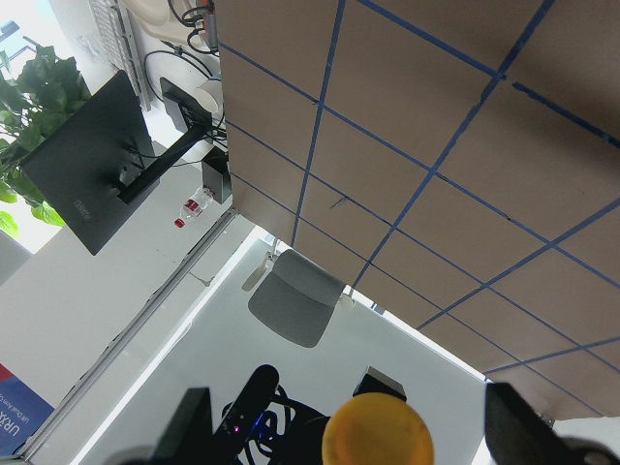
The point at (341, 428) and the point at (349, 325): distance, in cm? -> approx 236.1cm
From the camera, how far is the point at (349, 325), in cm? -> 250.1cm.
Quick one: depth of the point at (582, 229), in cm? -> The depth is 71.2cm.
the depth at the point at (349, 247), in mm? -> Estimated at 1244mm.
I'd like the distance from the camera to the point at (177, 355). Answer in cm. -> It's 239.2cm away.
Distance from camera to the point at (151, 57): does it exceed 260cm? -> no
